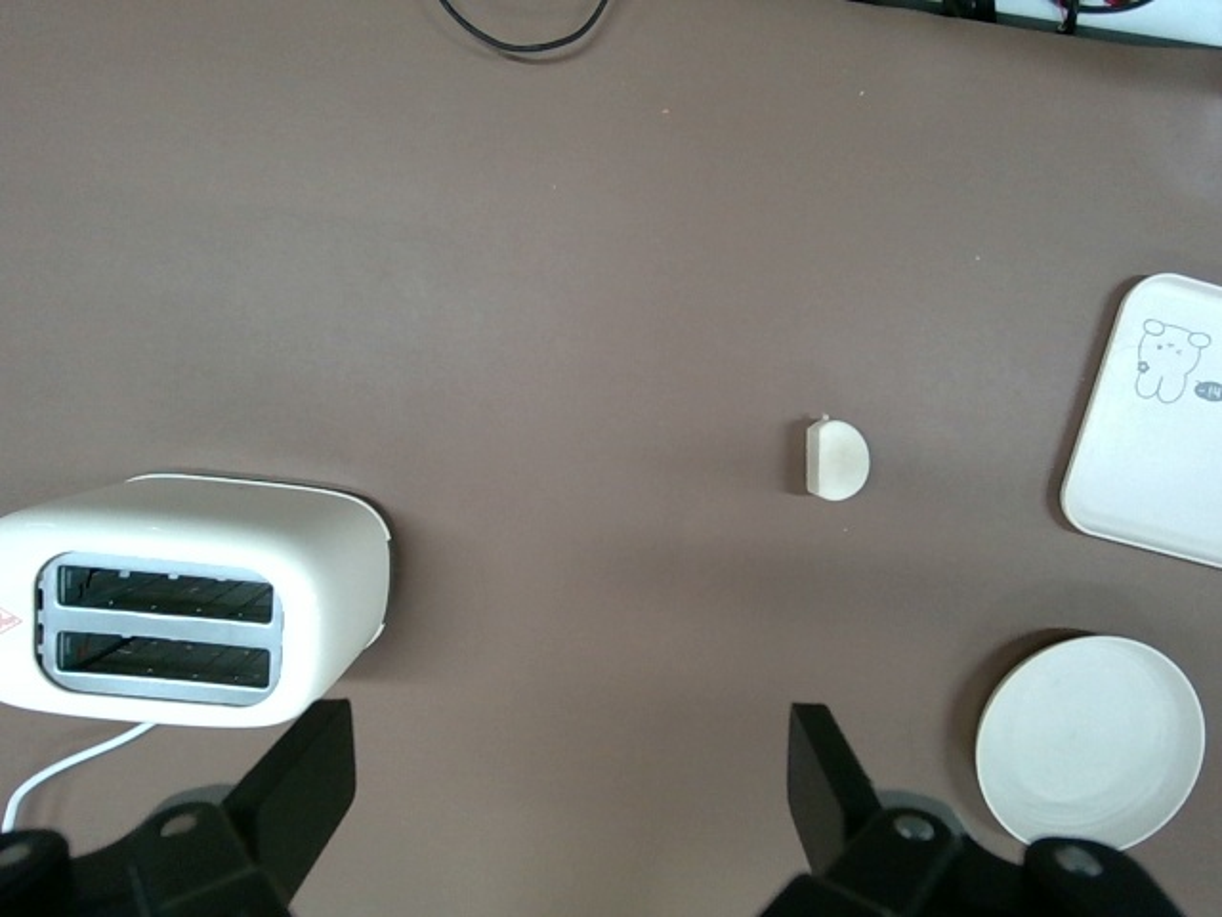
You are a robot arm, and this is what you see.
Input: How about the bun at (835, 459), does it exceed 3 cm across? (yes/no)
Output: yes
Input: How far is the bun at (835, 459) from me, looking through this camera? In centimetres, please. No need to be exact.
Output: 57
